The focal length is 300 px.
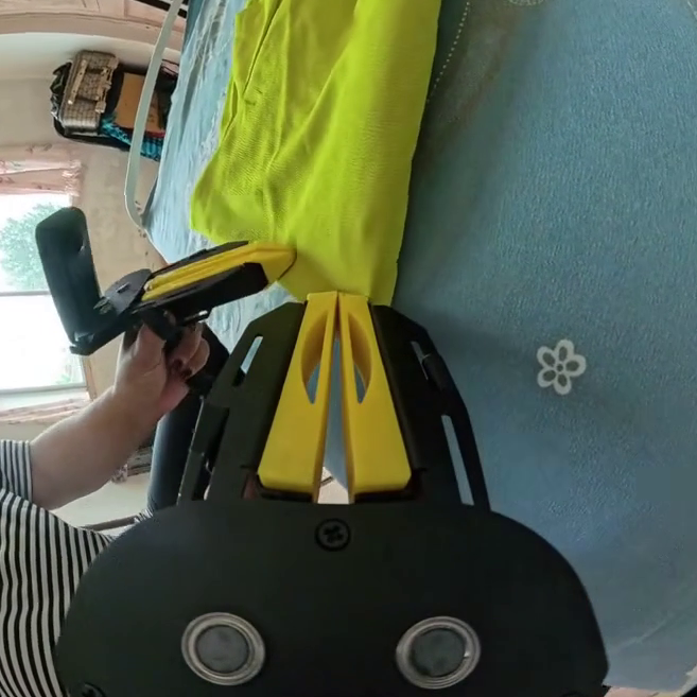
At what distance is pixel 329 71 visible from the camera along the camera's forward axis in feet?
0.518

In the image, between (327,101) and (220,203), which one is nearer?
(327,101)

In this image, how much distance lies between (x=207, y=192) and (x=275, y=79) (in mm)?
149

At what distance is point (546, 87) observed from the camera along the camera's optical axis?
0.086 m

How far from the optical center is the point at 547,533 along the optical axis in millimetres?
119

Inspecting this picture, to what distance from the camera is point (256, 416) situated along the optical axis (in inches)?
2.94

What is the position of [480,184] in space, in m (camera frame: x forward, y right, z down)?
(0.125, 0.067, -0.079)

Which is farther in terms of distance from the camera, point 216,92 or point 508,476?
point 216,92

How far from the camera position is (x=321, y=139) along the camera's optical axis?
0.552ft

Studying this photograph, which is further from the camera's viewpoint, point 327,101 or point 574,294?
point 327,101

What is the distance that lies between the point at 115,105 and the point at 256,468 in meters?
2.555

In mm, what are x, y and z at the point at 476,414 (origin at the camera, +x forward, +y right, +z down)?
(147, 67, 35)

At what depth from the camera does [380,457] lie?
0.070m

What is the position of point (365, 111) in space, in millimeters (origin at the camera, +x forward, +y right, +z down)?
(122, 10, -121)

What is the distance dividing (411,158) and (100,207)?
3239 millimetres

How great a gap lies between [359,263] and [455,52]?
14.2cm

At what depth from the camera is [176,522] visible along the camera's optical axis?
4.7 centimetres

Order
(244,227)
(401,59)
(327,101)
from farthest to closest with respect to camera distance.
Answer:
(244,227)
(327,101)
(401,59)

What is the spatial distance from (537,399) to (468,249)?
80 millimetres

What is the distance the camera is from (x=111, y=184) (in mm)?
1943

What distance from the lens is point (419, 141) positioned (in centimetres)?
14.2

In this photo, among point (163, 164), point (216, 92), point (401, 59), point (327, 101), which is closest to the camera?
point (401, 59)

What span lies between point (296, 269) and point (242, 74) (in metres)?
0.231
